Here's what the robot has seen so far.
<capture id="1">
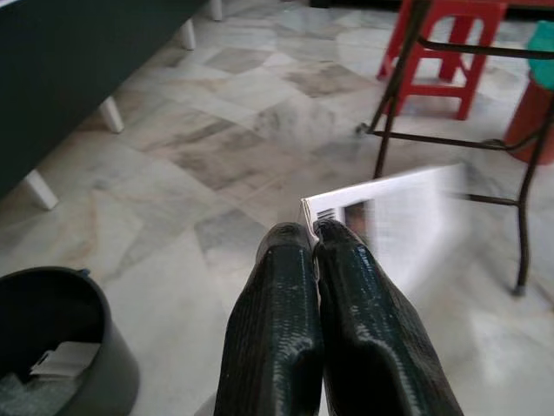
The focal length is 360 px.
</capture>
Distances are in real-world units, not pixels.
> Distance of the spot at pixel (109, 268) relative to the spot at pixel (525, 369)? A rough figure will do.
1.08 metres
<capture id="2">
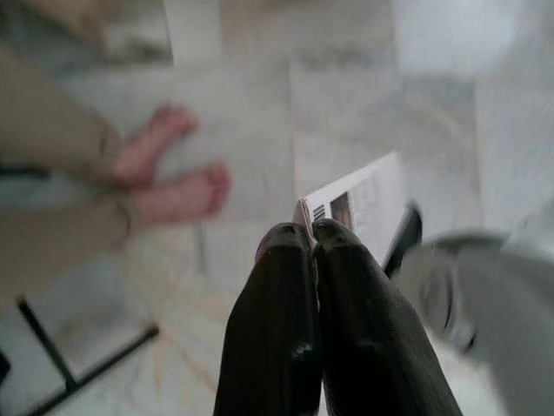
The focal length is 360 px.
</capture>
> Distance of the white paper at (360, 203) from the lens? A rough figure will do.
0.18 metres
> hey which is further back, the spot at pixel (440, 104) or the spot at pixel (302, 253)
the spot at pixel (440, 104)
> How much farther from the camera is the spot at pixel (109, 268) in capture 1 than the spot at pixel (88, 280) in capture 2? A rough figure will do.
0.16 metres
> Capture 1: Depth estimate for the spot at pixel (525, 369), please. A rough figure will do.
0.82 metres
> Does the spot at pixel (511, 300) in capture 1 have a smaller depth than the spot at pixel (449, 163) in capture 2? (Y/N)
N
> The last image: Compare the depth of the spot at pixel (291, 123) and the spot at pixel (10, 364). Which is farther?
the spot at pixel (10, 364)
